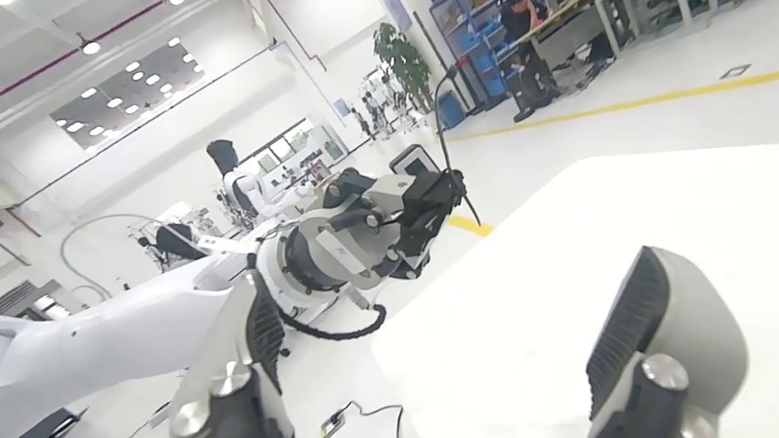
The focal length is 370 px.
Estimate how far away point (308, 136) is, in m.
6.023
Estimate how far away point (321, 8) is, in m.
5.828
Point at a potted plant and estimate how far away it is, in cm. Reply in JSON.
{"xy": [396, 52], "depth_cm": 500.7}
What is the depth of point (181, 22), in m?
5.567
